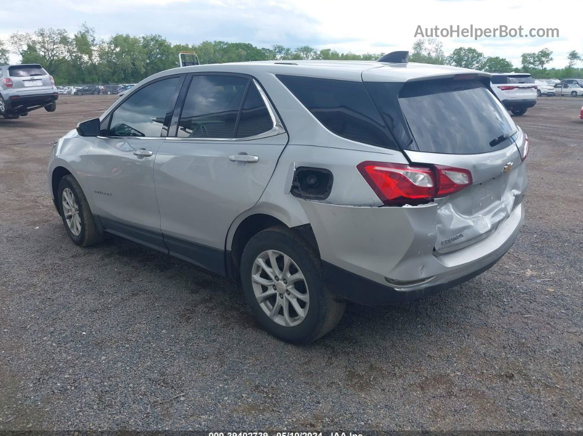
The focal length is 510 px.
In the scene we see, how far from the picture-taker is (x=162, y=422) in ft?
9.00

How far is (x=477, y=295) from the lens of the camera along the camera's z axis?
4.16 meters

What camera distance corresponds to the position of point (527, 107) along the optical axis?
69.7 ft

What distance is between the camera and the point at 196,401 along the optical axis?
2.91 m

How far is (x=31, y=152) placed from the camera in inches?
490

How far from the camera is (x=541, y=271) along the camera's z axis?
4604 mm

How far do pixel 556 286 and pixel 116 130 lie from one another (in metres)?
4.12

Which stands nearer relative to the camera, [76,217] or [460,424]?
[460,424]

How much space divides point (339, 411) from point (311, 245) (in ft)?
3.22

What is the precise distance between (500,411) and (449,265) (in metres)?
0.84

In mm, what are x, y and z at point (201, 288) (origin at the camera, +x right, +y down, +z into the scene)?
(-782, 616, 4463)

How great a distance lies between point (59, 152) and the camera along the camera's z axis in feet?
17.8

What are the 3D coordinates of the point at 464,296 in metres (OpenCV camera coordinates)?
(1.41, 0.64, 4.16)

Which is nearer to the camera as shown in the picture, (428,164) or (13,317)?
(428,164)

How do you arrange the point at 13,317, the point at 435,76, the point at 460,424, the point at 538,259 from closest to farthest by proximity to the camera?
1. the point at 460,424
2. the point at 435,76
3. the point at 13,317
4. the point at 538,259

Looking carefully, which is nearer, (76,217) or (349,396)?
(349,396)

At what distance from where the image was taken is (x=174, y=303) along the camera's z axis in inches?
164

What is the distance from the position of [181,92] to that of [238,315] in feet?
6.11

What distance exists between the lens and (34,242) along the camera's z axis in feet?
18.7

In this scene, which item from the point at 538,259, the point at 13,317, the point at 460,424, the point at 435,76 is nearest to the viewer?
the point at 460,424

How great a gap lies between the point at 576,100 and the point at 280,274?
1584 inches

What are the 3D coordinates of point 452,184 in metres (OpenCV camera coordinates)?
(0.92, -0.19, 2.93)

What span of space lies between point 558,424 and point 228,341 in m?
2.04
